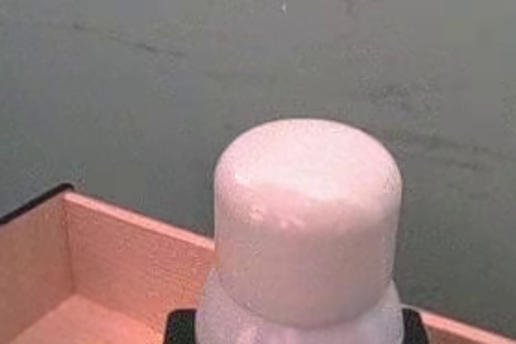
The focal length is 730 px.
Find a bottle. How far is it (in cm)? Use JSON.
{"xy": [298, 322], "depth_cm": 12.6}
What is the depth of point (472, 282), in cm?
32.1
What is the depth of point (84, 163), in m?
0.450
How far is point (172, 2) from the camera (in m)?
0.364
